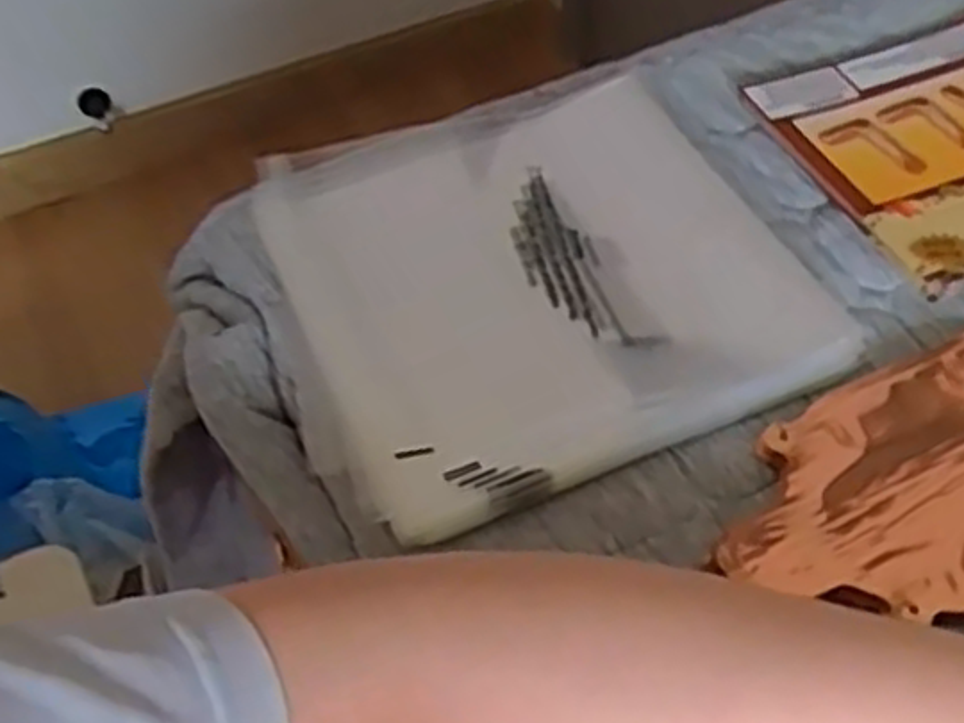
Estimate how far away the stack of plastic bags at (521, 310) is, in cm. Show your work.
Edge pixels: (339, 453), (803, 263)
Actual size ≈ 22.5 cm
Size in pixels = √((803 − 339)² + (453 − 263)²) = 501 px
Focal length ≈ 1160 px
Depth = focal length × actual size ÷ size in pixels = 1160 × 22.5 ÷ 501 = 52.1 cm
